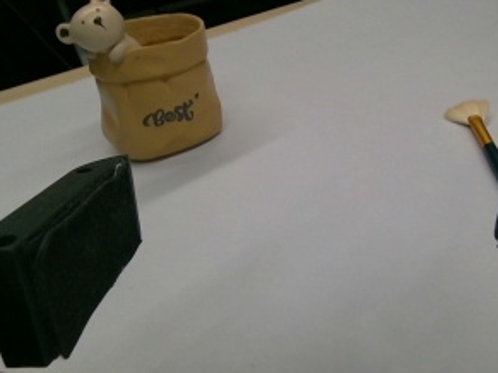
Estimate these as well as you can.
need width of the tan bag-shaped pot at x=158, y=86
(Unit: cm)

6.9 centimetres

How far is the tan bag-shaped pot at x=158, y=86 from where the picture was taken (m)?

0.225 metres

